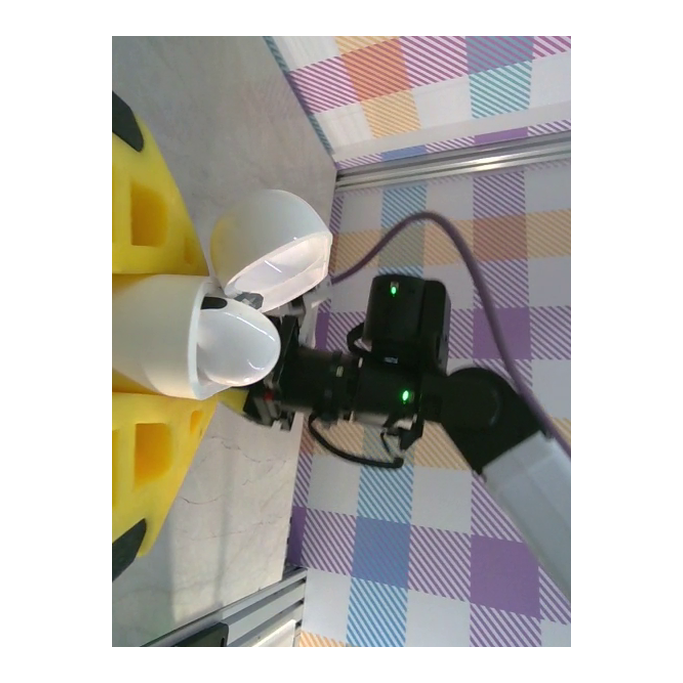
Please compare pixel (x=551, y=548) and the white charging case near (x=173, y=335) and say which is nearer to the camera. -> It's the white charging case near (x=173, y=335).
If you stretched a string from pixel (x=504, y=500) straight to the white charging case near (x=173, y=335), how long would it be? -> My estimate is 0.266 m.
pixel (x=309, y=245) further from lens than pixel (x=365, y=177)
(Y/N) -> N
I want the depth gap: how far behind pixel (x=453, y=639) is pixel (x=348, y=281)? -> That's about 0.224 m.
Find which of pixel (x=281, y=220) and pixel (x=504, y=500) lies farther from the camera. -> Pixel (x=504, y=500), it's more distant.
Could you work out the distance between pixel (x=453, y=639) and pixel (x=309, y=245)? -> Best guess: 0.674 m.
